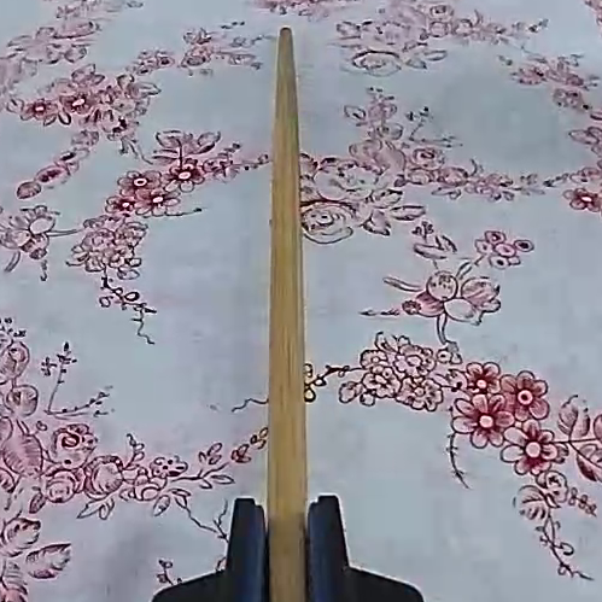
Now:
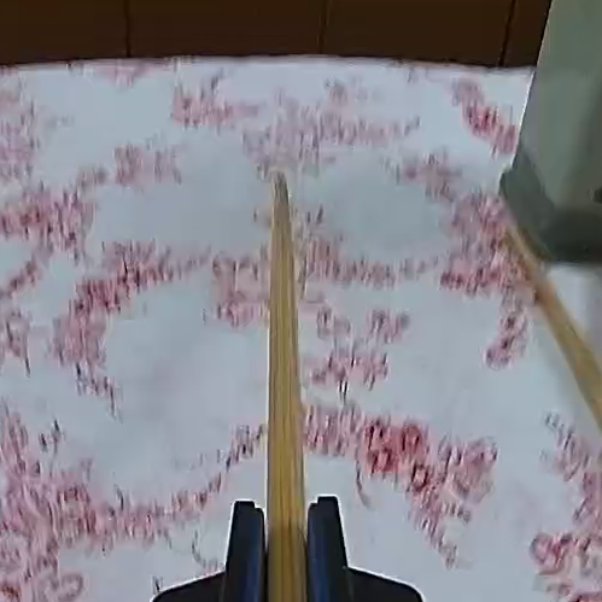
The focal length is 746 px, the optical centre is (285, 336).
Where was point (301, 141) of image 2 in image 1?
[406, 33]
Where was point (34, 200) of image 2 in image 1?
[83, 85]
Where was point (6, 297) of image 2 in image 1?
[34, 191]
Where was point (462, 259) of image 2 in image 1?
[597, 178]
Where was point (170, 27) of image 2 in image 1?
out of view
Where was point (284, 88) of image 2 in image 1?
out of view
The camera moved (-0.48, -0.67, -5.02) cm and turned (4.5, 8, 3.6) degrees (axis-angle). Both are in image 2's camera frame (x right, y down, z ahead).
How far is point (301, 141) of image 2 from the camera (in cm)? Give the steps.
Same point in image 1: (406, 33)
Lens distortion: too large to triangulate
Estimated depth ~ 30.2 cm
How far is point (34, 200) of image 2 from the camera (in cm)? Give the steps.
Same point in image 1: (83, 85)
Lens distortion: too large to triangulate
Estimated depth ~ 26.7 cm
